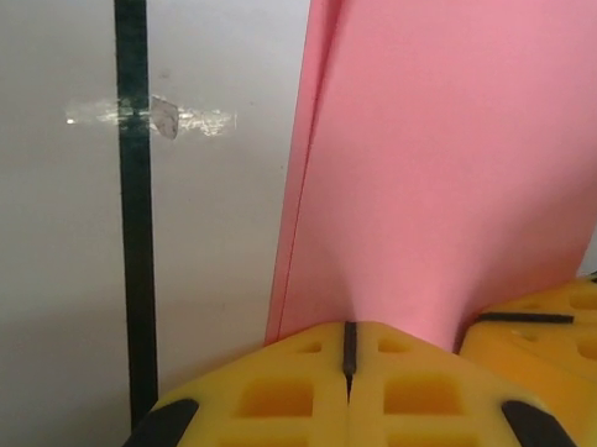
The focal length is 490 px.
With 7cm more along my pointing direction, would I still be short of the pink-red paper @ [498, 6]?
no
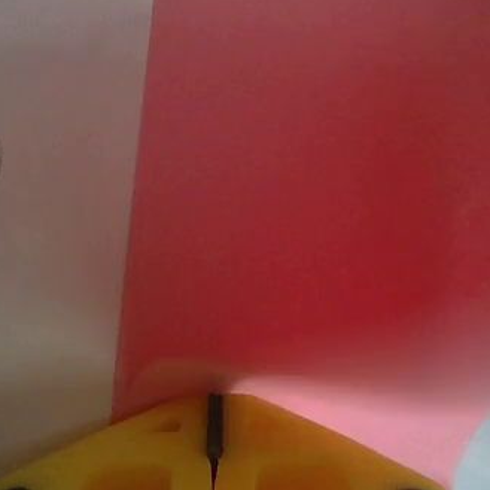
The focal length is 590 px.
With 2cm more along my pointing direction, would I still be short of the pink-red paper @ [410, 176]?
yes
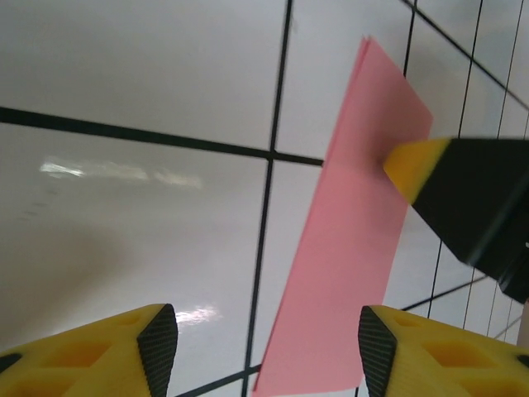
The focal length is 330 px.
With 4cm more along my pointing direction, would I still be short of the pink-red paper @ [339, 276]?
yes
